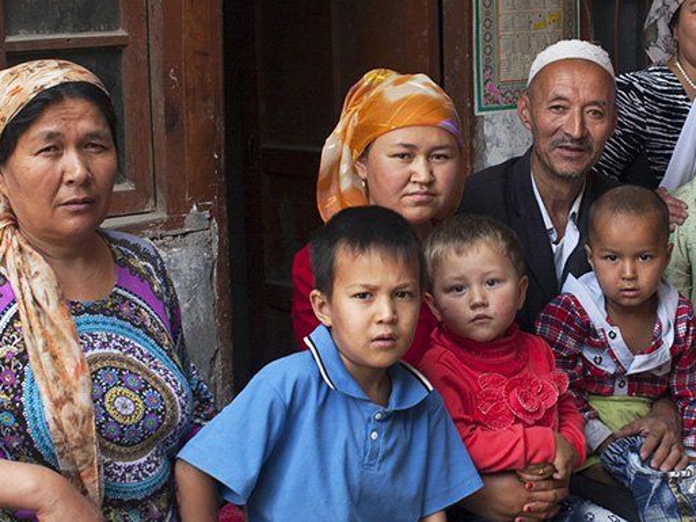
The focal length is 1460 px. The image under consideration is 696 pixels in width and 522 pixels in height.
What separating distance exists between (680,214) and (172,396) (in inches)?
63.1

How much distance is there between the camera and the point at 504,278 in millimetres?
2950

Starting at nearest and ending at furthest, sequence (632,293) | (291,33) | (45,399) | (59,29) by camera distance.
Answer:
(45,399) < (632,293) < (59,29) < (291,33)

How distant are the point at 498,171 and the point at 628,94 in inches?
33.4

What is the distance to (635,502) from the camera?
10.5ft

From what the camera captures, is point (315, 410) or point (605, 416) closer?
point (315, 410)

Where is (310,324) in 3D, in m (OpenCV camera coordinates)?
(-0.08, 0.14, 3.17)

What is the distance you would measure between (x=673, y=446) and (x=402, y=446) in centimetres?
77

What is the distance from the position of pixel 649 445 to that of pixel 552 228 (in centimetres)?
62

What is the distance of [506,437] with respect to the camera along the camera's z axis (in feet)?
9.67

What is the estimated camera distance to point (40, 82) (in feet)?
8.57

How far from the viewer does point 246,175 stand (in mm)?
5827

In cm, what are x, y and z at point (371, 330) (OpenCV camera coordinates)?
(4, 12, 263)

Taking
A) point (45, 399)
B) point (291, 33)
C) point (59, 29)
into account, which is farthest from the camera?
point (291, 33)

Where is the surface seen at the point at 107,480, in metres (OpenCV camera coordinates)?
(-0.44, 0.40, 2.68)

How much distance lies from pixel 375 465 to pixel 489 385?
0.39 metres

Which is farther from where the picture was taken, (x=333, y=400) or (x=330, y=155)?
(x=330, y=155)

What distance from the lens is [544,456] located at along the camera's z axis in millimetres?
2942

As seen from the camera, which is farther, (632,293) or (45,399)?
(632,293)

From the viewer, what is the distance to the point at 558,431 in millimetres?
3036

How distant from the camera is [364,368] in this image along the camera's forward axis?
2742 millimetres

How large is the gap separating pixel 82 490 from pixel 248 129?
327 cm

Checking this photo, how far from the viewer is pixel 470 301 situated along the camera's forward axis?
9.65ft
